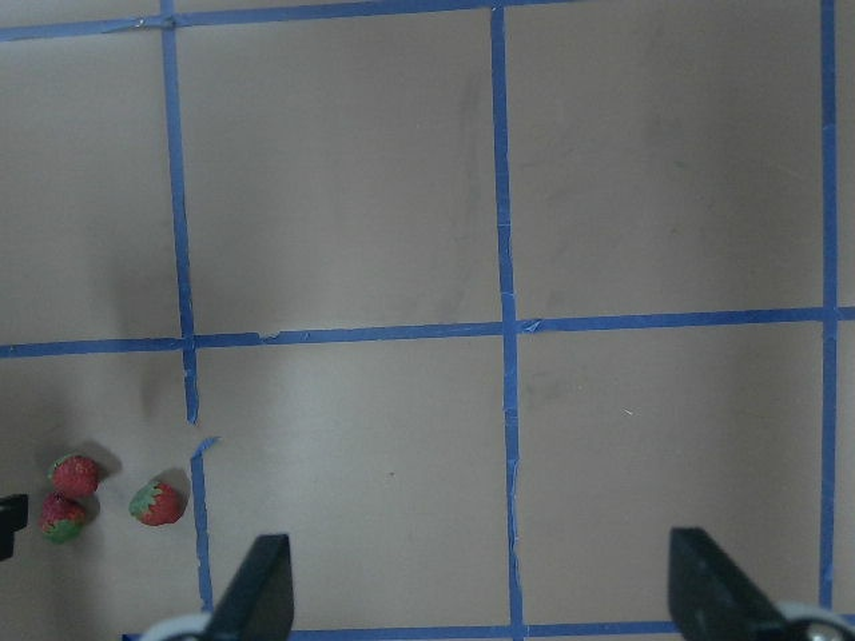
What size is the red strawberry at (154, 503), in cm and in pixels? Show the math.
Real span: about 3.5 cm
Endpoints: (140, 489), (173, 522)
Apparent span = sqrt((173 - 140)^2 + (522 - 489)^2) = 47 px
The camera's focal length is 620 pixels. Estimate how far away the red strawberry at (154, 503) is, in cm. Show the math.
Distance from the camera = focal length * real span / apparent span = 620 * 3.5 / 47 = 46.2 cm
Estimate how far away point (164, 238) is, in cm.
46.8
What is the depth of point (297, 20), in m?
0.454
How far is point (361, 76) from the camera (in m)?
0.455
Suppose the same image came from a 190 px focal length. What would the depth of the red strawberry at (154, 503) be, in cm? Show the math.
Distance from the camera = focal length * real span / apparent span = 190 * 3.5 / 47 = 14.1 cm
